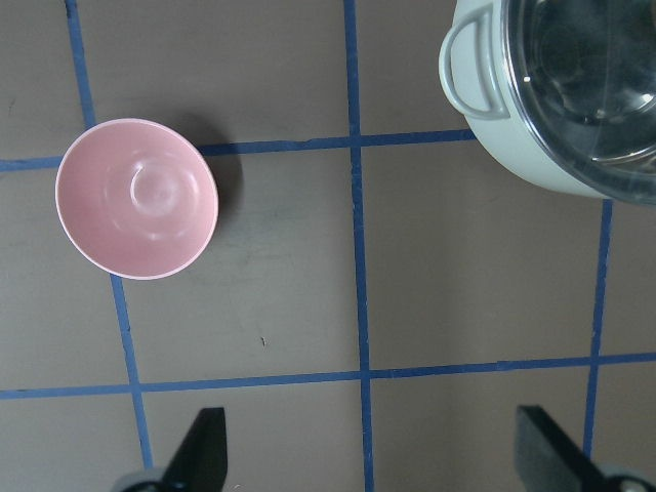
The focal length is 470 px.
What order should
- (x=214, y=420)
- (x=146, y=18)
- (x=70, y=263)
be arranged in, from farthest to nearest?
(x=70, y=263), (x=146, y=18), (x=214, y=420)

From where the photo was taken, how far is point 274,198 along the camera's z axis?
0.449 metres

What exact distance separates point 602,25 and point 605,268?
225 millimetres

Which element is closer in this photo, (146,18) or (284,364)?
(146,18)

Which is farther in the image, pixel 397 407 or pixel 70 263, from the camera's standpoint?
pixel 397 407

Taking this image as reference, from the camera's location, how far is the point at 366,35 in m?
0.416

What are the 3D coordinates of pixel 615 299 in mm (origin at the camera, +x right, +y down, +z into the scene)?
(285, 55, 477)

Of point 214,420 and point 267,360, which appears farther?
point 267,360

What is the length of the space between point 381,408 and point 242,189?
0.271m

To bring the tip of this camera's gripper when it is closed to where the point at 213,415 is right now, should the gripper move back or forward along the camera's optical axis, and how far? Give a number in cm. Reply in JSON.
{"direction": "back", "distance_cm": 2.0}

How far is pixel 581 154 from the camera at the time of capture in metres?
0.320

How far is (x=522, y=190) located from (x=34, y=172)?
0.459m

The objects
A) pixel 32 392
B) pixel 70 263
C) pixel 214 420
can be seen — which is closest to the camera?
pixel 214 420

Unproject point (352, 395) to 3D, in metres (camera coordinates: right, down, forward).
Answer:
(0.021, 0.158, 0.499)

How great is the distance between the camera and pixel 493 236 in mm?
460

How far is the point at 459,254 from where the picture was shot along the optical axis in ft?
1.523

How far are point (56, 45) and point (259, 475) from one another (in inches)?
18.55

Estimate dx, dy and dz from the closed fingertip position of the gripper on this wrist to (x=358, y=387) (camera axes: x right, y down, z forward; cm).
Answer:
(1.5, 9.2, 33.7)

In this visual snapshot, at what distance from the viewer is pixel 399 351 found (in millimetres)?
488

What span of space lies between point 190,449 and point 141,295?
0.383 m

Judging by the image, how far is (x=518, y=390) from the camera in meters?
0.500

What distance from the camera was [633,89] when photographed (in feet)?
1.281

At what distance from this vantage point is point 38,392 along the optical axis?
19.53 inches

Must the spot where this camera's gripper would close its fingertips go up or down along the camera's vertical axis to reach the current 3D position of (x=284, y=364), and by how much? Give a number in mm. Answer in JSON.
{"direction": "down", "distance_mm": 65}

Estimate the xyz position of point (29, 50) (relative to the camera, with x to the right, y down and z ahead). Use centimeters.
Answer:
(-26.8, -17.2, 41.6)

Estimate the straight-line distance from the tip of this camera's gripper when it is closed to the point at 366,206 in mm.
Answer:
307

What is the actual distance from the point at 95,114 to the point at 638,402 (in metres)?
0.617
